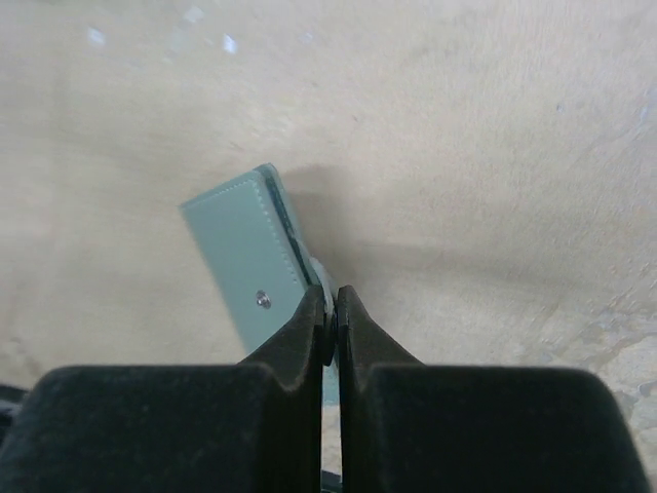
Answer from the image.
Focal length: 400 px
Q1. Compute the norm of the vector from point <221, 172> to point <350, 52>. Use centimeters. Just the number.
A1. 8.6

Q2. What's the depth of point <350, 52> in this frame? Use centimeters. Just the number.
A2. 18.2

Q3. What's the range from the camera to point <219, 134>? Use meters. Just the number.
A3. 0.202

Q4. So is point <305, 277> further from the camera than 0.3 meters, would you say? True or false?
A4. False

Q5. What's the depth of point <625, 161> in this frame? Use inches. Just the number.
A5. 6.9

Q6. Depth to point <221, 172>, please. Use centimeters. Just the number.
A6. 20.7

